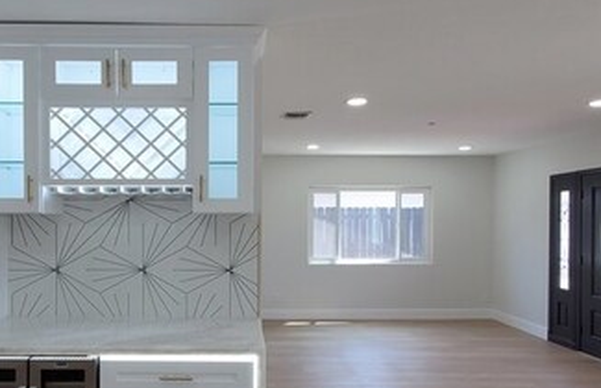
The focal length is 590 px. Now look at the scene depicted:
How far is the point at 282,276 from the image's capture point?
8630 mm

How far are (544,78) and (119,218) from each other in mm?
2909

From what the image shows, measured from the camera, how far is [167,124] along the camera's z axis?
2.93 meters

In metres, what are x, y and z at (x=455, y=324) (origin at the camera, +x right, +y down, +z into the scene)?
(2.11, 1.81, 8.49)

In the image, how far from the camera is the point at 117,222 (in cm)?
321

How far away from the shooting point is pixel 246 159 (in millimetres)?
2938

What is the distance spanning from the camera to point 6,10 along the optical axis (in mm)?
2638

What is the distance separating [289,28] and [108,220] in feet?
4.65

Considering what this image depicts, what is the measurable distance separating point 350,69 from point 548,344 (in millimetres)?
5123

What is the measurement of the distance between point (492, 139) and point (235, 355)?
17.6 feet

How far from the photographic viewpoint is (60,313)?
3162mm

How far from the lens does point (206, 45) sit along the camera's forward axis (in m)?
2.94

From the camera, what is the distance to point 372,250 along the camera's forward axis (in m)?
8.95

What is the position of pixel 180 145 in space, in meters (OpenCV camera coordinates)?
(-0.61, -0.24, 2.93)

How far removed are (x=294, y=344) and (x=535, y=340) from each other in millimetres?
2968

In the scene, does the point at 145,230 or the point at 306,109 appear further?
the point at 306,109

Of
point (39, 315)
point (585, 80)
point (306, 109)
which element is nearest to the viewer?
point (39, 315)

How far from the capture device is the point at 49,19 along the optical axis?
2.77 metres

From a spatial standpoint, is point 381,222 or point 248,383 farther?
point 381,222

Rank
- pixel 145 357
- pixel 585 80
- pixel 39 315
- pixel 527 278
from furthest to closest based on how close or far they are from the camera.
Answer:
pixel 527 278, pixel 585 80, pixel 39 315, pixel 145 357

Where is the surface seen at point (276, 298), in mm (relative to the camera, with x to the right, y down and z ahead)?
(-375, 1519, 8606)

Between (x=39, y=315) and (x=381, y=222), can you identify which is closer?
(x=39, y=315)

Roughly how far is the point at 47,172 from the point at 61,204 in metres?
0.32
